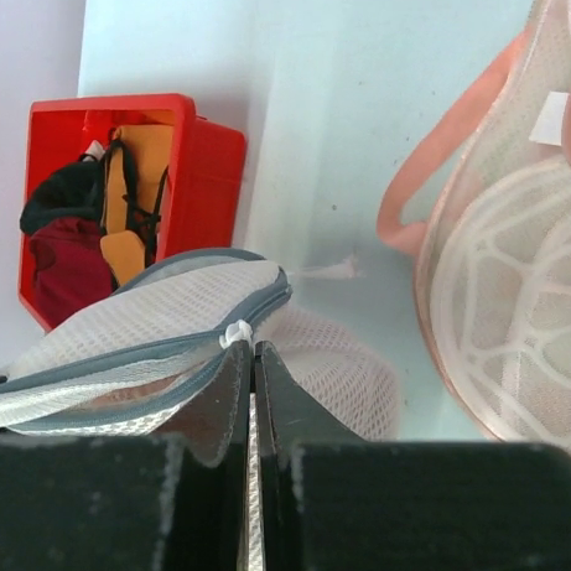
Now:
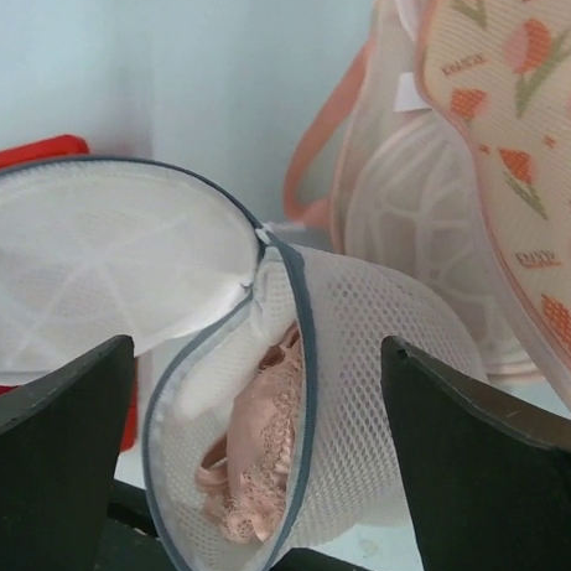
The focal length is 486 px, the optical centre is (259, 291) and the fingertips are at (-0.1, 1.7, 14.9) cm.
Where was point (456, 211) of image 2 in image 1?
out of view
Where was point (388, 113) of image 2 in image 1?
[521, 139]
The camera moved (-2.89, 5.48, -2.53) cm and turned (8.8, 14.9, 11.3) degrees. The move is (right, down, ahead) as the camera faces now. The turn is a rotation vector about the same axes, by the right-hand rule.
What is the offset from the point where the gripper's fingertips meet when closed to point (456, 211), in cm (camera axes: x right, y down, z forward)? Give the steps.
In image 1: out of view, so can't triangulate
Depth ≈ 28.4 cm
Right of the camera = (x - centre x) · depth / focal length = (456 - 259) · 28.4 / 486 = 11.5 cm
Down from the camera = (y - centre y) · depth / focal length = (211 - 291) · 28.4 / 486 = -4.7 cm
Offset = (right, down, depth) - fingertips = (11.5, -4.7, 28.4) - (-0.1, 1.7, 14.9) = (11.6, -6.4, 13.5) cm
Between the fingers? no
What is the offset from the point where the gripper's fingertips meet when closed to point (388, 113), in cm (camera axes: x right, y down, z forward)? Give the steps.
In image 1: (521, 139)
Lens distortion: small
Without the rotation = (521, 139) rotated by (-8.8, -14.9, -11.3) degrees = (346, 197)
Shift in y = 197 - 113 = 84 px
Pixels from centre = 197 - 291 = -94 px
Depth = (focal length · move down - pixels from centre · move ahead) / shift = (486 · 5.48 - (-94) · (-2.53)) / 84 = (2663.28 - 237.82) / 84 = 2425.46 / 84 = 28.9 cm
Right of the camera ≈ 7.7 cm
Down from the camera ≈ -10.7 cm
Offset = (right, down, depth) - fingertips = (7.7, -10.7, 28.9) - (-0.1, 1.7, 14.9) = (7.8, -12.4, 14.0) cm
Between the fingers? no
